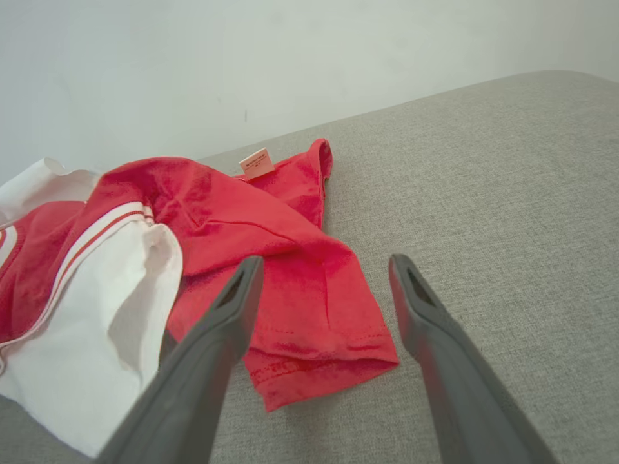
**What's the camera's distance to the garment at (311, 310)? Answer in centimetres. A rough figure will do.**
16

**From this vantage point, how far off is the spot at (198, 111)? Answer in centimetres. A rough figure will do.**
59

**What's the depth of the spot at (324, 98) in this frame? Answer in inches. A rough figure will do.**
22

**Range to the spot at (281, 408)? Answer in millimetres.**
145

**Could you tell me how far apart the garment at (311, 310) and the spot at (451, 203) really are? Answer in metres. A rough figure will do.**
0.12

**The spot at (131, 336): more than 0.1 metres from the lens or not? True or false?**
true

